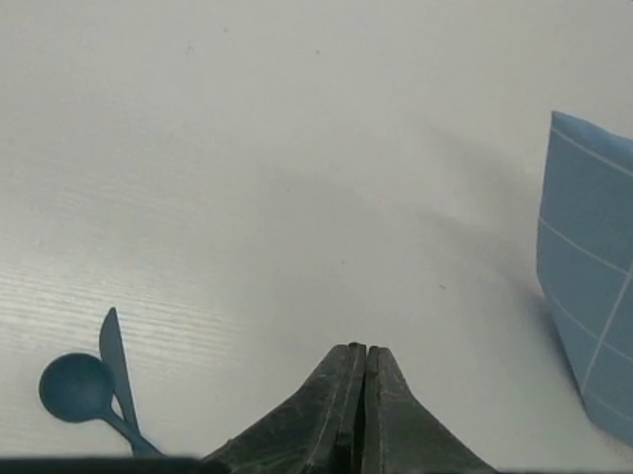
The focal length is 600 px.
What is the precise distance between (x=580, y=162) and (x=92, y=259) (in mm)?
318

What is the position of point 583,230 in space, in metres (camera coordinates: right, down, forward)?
(0.175, -0.005, 0.376)

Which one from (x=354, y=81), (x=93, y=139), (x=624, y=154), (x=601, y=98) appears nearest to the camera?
(x=624, y=154)

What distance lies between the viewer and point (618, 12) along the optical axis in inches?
26.07

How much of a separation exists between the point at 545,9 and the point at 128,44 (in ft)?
1.37

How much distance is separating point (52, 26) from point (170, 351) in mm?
237

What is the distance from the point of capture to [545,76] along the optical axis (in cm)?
59.9

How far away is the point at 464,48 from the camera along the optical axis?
1.867 feet

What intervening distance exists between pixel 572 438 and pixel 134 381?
14.87 inches

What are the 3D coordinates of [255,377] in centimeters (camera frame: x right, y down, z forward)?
(-4.3, 10.1, 43.0)

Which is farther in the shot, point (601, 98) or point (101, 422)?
point (601, 98)

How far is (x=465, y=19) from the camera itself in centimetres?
57.8

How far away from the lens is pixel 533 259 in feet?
1.77

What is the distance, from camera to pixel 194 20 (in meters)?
0.48

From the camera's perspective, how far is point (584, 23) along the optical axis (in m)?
0.64

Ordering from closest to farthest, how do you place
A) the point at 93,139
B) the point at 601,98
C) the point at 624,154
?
1. the point at 624,154
2. the point at 93,139
3. the point at 601,98

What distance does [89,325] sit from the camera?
0.40 metres

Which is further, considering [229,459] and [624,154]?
[624,154]

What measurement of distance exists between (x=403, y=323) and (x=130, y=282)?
208 mm

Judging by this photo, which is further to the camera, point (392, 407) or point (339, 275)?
point (339, 275)

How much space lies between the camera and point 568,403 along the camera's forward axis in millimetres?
515

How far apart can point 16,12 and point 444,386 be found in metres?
0.41

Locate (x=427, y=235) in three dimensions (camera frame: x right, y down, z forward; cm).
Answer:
(9.5, -0.1, 50.6)
